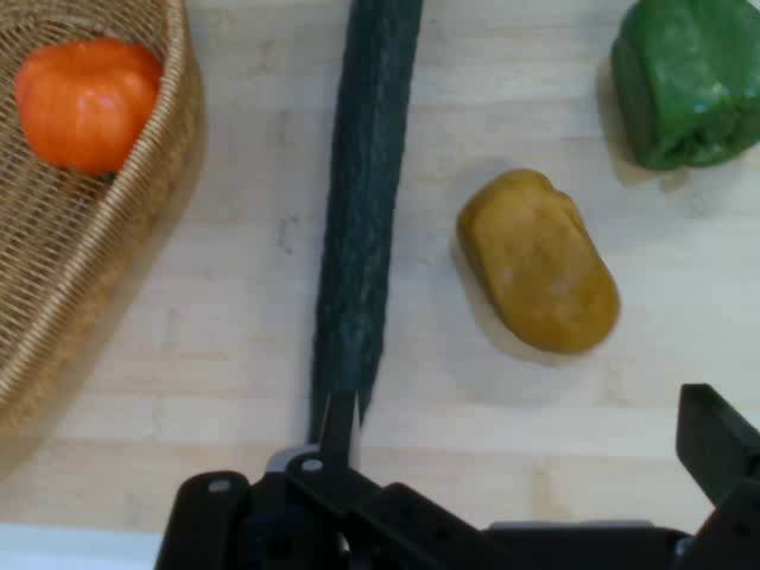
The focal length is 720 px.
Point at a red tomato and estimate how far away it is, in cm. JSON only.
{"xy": [87, 101], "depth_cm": 35.7}
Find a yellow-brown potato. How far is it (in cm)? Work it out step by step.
Position in the image: (542, 260)
Edge pixels: (493, 179), (583, 351)
Size in the image = sqrt((583 - 493)^2 + (351 - 179)^2) = 194 px
True size: about 9.1 cm
Distance = focal length * true size / size in the image = 720 * 9.1 / 194 = 33.8 cm
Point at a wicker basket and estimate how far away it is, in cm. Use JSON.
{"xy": [84, 309], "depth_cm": 36.2}
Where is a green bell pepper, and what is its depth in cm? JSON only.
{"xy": [689, 77], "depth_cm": 32.6}
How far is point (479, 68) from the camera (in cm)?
41.5
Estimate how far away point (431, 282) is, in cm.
37.9
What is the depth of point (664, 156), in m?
0.36
